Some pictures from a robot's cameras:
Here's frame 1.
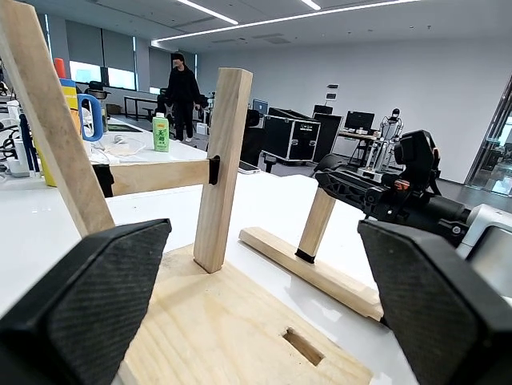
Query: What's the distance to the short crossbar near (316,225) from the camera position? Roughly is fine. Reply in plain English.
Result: It's roughly 309 mm from the lens.
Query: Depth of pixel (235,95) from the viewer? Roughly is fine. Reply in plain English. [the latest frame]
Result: Pixel (235,95) sits about 242 mm away.
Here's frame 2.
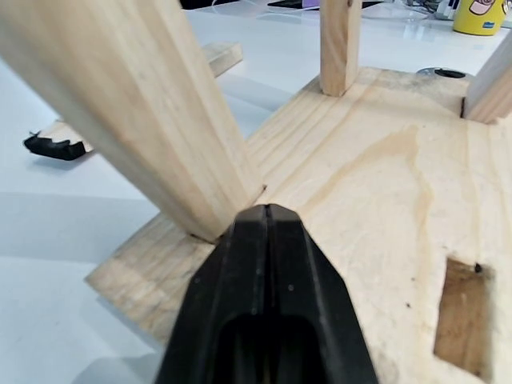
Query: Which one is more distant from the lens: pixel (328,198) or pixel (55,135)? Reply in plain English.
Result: That would be pixel (55,135).
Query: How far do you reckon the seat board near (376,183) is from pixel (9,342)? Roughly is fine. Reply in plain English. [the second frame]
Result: The distance is about 164 mm.
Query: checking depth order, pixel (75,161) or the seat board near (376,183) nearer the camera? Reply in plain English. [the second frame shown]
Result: The seat board near (376,183) is the nearer one.
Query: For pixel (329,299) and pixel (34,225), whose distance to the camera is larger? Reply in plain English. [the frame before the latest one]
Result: Probably pixel (34,225).
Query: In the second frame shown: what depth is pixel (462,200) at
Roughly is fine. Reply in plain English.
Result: About 105 mm from the camera.
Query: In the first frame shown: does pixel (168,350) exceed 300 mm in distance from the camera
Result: no
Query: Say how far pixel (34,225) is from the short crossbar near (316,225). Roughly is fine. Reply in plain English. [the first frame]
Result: Around 408 mm, point to point.
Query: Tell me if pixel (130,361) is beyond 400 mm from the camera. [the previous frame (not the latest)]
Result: no
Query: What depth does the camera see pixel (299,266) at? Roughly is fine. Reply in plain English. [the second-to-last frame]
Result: About 324 mm.
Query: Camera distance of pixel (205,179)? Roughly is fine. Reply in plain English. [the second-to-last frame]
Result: Depth: 249 mm.
